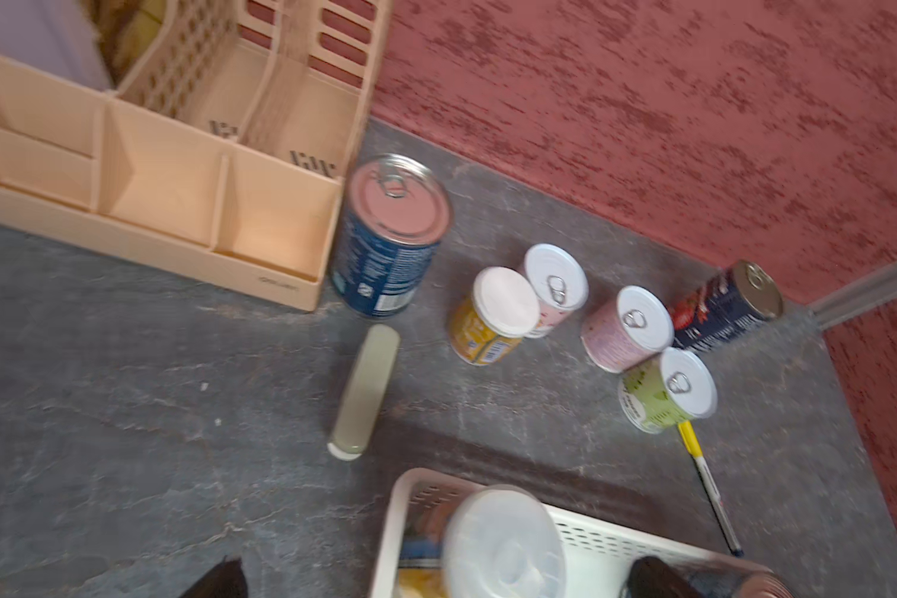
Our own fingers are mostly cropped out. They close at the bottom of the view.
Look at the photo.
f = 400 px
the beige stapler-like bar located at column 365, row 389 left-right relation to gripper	left
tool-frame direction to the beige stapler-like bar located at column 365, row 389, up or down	down
